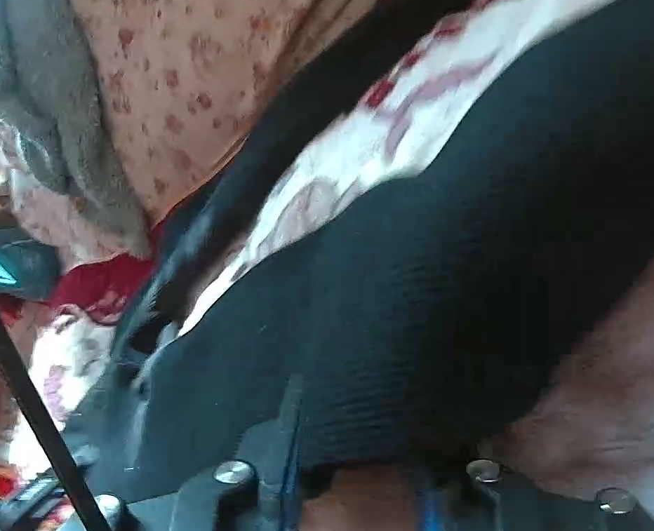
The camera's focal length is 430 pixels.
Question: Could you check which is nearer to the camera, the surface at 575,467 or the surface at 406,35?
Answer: surface at 575,467

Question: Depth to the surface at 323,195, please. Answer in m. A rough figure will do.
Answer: 0.23

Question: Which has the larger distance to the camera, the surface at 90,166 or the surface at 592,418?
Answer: surface at 90,166

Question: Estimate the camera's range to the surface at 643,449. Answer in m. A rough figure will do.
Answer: 0.07

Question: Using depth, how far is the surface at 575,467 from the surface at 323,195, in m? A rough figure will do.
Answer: 0.18

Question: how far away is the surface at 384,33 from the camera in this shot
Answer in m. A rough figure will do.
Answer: 0.27

